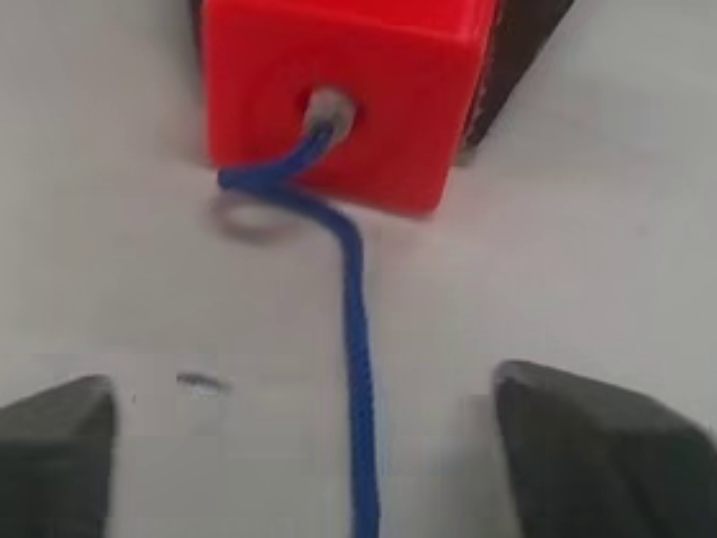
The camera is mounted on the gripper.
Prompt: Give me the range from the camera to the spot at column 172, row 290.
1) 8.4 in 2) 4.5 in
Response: 2

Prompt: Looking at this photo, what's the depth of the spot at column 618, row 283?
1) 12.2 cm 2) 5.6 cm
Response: 1

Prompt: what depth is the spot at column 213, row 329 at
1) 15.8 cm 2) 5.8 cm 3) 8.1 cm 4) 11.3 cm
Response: 4

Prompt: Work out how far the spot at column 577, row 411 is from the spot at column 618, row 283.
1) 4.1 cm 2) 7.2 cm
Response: 1

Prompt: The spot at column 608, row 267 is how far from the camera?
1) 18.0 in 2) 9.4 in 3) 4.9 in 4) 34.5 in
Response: 3

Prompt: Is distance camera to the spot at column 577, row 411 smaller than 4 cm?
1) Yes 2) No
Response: 2

